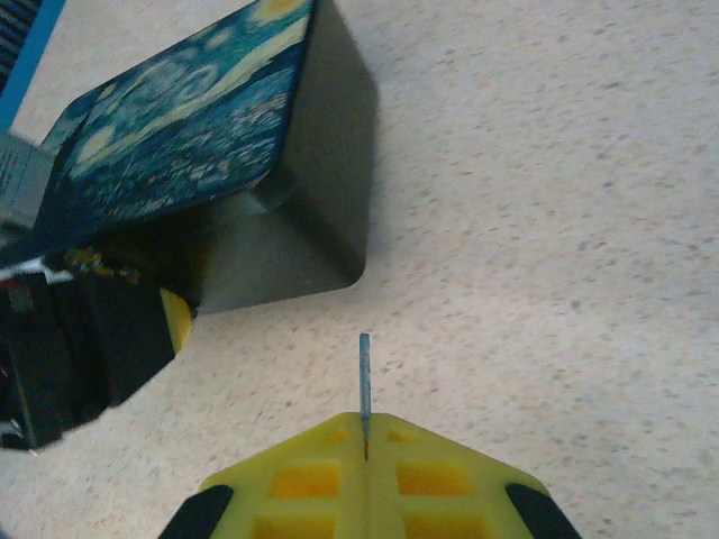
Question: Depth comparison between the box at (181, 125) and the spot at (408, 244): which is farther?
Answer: The spot at (408, 244)

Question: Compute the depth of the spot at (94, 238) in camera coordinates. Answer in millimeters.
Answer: 206 mm

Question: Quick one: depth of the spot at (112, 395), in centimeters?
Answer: 19.2 cm

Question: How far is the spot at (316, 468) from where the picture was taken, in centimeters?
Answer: 7.1 cm

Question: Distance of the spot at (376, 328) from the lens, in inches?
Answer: 10.7 in

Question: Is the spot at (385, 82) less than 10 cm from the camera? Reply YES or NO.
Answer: NO

